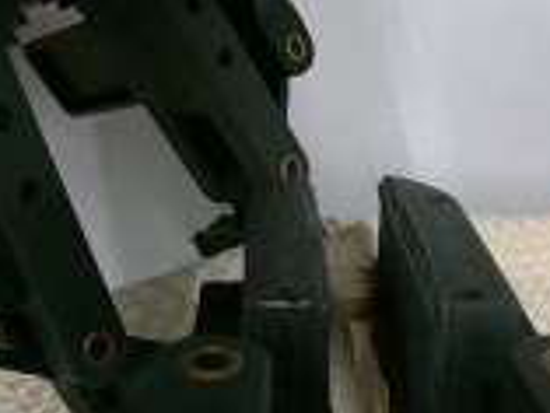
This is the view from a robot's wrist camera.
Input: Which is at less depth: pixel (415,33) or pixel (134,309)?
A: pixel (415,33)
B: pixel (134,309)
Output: B
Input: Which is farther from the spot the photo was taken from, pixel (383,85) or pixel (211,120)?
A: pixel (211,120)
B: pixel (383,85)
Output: B
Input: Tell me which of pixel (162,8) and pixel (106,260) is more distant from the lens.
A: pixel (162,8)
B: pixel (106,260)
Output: B
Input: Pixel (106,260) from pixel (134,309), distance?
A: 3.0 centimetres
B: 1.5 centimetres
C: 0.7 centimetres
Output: A
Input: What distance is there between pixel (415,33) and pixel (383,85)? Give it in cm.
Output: 1.6 centimetres
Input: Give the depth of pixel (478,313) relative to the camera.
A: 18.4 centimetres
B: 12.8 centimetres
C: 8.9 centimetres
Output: C
